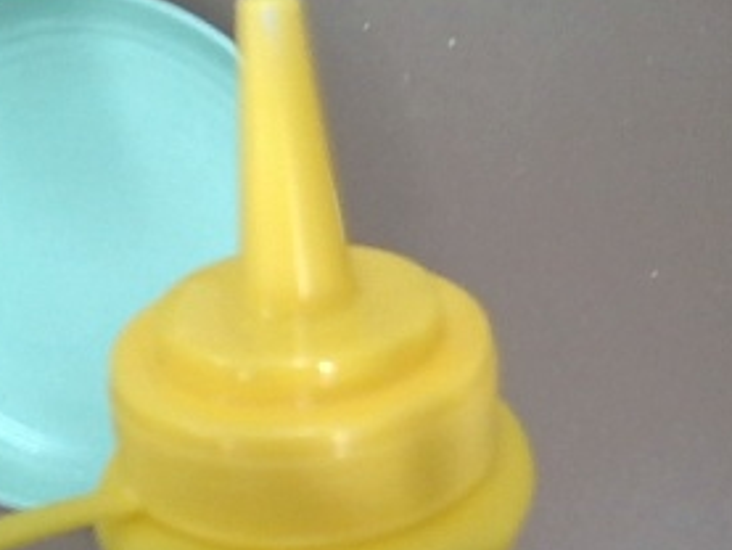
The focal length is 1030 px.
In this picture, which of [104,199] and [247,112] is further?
[104,199]

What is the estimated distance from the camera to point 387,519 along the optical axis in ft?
0.416

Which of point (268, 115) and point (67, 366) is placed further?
point (67, 366)

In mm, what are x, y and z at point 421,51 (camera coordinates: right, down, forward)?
(22, -85, 407)

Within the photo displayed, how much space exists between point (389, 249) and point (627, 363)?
109mm

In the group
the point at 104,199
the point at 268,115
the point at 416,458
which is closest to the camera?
the point at 416,458

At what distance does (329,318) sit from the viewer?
206 millimetres

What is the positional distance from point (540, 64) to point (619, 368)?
12.6 centimetres

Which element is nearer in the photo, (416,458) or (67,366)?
(416,458)

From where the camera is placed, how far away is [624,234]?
0.412m

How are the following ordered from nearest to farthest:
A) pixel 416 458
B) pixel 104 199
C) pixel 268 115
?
pixel 416 458, pixel 268 115, pixel 104 199

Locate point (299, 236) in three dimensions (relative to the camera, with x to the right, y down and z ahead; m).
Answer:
(-0.015, -0.009, 0.248)

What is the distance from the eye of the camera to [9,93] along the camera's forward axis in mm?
403

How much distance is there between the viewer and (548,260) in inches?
16.32

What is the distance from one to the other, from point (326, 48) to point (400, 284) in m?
0.175

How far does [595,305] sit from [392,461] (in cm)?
30.4

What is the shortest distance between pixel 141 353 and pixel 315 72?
243 millimetres

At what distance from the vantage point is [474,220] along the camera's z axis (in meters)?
0.413

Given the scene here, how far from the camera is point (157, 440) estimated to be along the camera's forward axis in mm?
130

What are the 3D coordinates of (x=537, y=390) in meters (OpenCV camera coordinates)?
(0.072, 0.048, 0.420)

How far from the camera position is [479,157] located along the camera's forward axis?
41.1cm

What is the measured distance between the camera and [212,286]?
21.4 centimetres

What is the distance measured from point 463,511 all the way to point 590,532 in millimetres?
320
